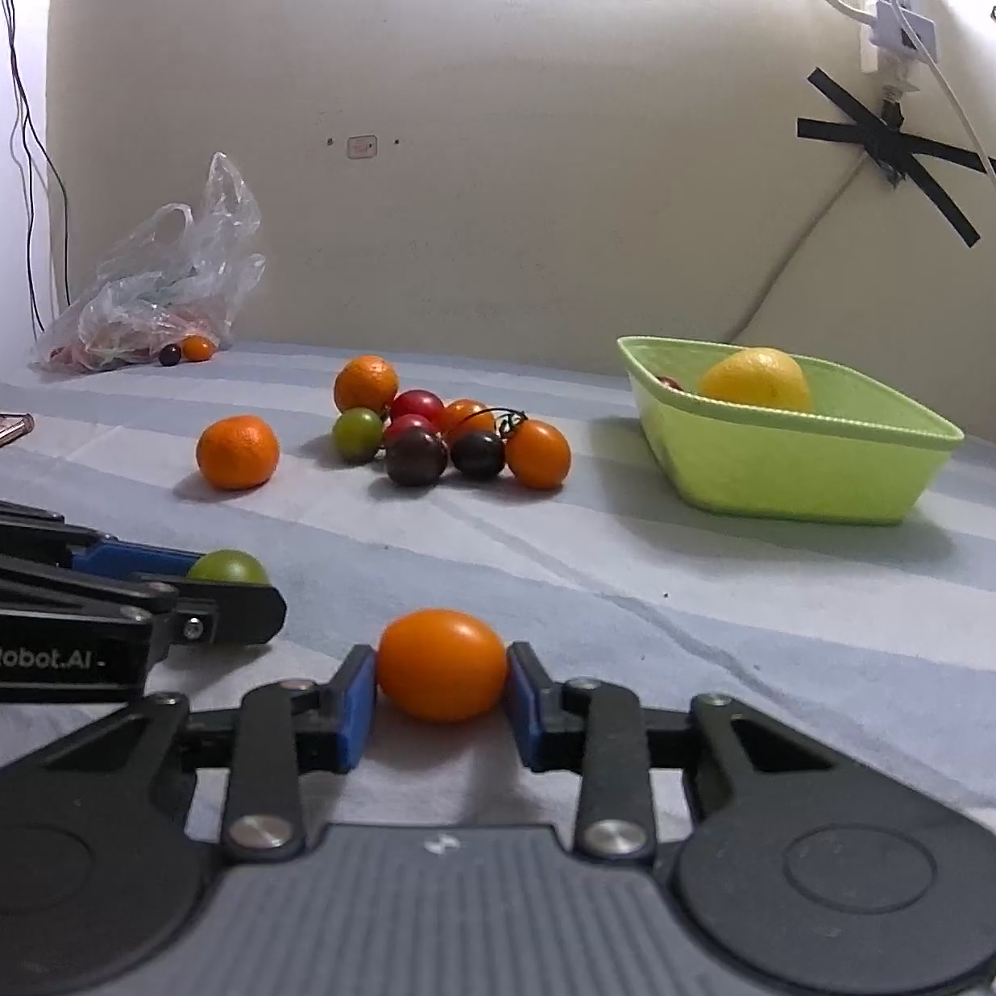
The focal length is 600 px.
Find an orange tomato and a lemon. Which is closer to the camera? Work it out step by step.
Orange tomato: at (441, 663), depth ≈ 12.7 cm
Lemon: at (749, 376), depth ≈ 26.0 cm
Compare the depths: 12.7 < 26.0
Answer: orange tomato
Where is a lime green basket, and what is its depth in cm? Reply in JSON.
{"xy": [856, 460], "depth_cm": 21.0}
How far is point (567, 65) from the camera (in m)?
0.411
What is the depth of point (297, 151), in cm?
53.9
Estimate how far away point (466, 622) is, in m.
0.134
